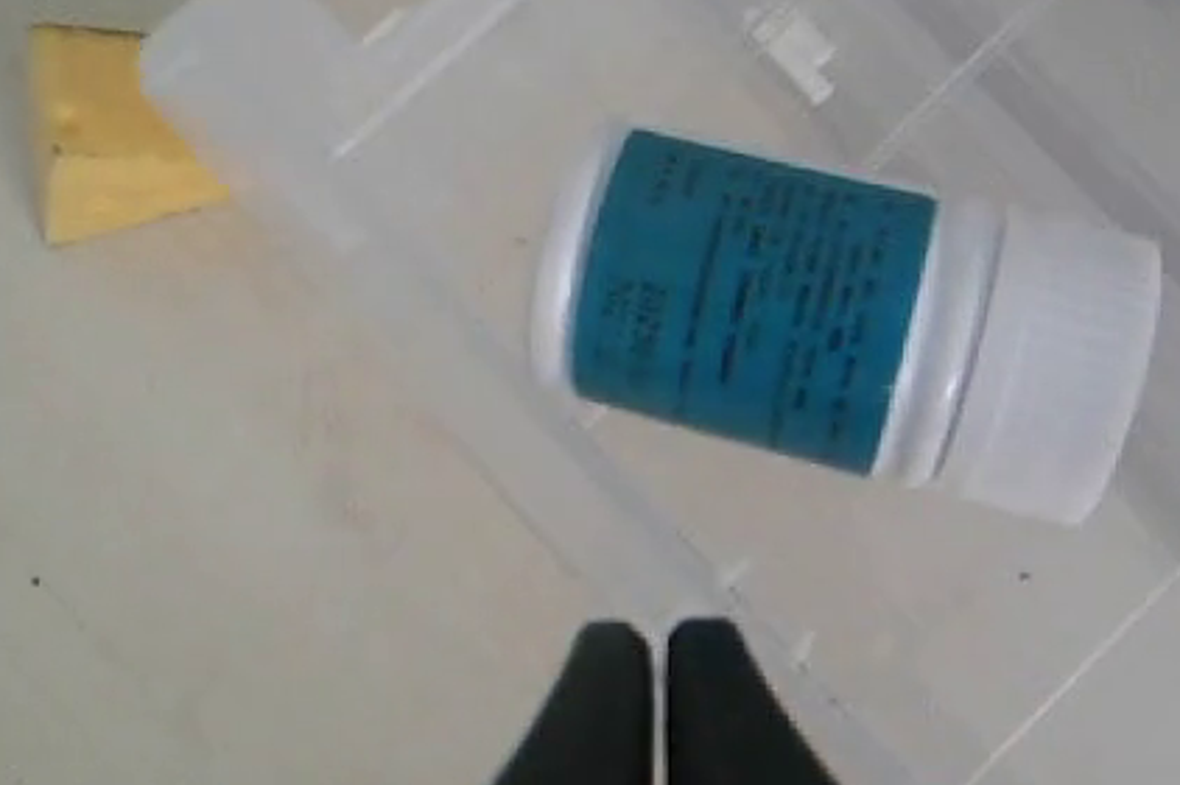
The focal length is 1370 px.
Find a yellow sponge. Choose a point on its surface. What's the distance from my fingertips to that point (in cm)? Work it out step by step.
Where the fingertips would meet: pixel (666, 714), depth: about 12.0 cm
Yellow sponge: pixel (104, 129), depth: about 31.7 cm
Forward = object depth - fingertip depth = 31.7 - 12.0 = 19.7 cm
Right of the fingertips: about -12.9 cm
Down from the fingertips: about -8.2 cm
Straight-line distance = sqrt(forward^2 + right^2 + down^2) = sqrt(19.7^2 + (-12.9)^2 + (-8.2)^2) = 24.9 cm
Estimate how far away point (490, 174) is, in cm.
36.1
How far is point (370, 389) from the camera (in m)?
0.34
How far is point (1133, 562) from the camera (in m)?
0.34
